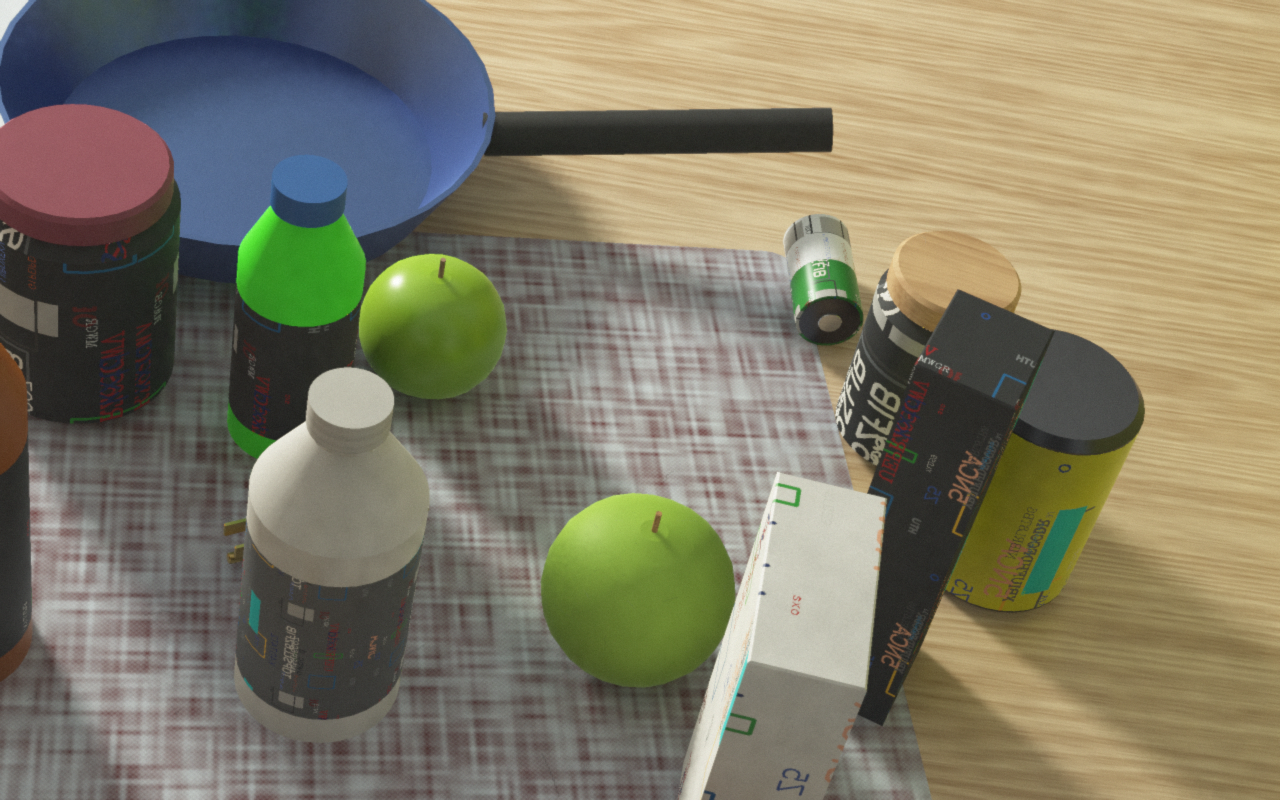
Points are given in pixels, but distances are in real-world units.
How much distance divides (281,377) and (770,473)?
231mm

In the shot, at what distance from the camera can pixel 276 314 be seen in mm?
901

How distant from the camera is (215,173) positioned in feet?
3.556

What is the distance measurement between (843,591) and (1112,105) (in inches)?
24.41

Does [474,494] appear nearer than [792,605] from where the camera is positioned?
No

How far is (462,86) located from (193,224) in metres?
0.159

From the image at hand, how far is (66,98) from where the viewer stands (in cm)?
110.3

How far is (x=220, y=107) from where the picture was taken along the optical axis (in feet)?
3.675

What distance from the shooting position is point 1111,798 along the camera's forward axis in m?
0.914

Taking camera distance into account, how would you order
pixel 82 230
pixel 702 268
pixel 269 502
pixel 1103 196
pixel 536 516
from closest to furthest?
pixel 269 502 < pixel 82 230 < pixel 536 516 < pixel 702 268 < pixel 1103 196

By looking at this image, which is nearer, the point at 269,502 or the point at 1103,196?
the point at 269,502

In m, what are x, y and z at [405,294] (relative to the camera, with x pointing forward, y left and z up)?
(0.968, 0.103, 0.046)

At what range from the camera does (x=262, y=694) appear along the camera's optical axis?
2.795ft

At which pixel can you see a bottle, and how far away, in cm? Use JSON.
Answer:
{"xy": [330, 565], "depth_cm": 78.9}

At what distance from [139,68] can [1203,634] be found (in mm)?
594

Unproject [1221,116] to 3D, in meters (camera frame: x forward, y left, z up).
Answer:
(1.283, -0.337, 0.164)

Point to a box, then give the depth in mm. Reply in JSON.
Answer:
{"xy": [942, 471], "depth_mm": 819}

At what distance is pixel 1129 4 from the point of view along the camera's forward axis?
4.432 ft

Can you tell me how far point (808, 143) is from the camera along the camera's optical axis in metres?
1.088
